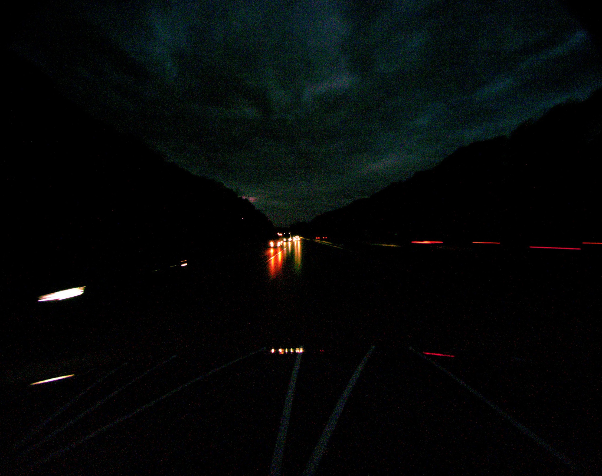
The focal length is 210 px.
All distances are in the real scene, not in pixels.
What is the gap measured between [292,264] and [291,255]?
6487 mm

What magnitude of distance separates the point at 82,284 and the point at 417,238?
4790 centimetres

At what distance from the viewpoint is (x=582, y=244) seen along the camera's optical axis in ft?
42.4

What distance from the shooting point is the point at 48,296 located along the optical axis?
3698 mm

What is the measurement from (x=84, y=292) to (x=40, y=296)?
63 cm

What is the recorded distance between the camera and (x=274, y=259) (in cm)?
1657

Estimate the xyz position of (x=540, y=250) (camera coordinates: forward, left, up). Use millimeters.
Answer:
(14592, -16415, -689)

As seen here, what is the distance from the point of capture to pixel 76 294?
12.4 feet

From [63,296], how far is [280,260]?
39.2 feet

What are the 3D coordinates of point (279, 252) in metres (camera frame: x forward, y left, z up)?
(23.41, 2.50, -1.39)

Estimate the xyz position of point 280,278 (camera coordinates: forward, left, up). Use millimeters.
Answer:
(8702, 884, -1573)

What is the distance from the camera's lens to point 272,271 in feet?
34.6

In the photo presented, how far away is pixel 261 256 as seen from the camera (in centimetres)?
1983

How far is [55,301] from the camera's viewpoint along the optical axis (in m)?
3.64

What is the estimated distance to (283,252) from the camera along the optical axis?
24.4 meters

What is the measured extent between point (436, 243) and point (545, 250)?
267 inches

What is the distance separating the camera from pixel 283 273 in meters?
9.85
